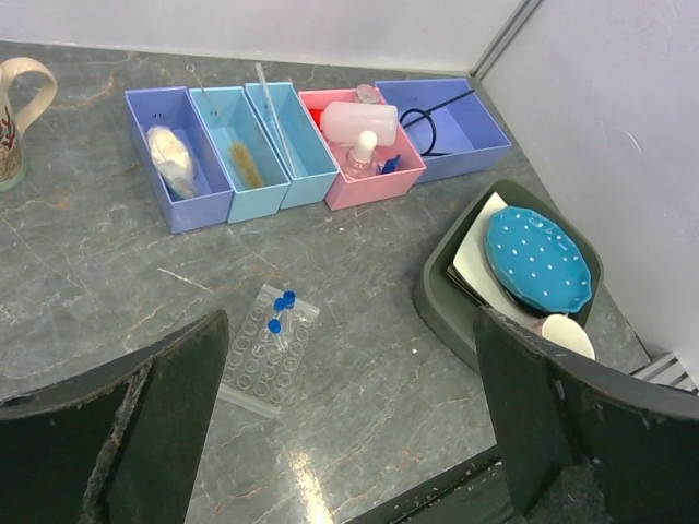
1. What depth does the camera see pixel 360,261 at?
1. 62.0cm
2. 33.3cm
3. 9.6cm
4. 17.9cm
1
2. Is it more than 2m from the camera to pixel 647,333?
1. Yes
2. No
2
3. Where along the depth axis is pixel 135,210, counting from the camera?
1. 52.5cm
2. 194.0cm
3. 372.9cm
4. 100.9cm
1
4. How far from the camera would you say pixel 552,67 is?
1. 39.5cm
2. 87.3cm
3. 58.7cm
2
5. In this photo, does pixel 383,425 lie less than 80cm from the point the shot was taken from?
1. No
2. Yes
2
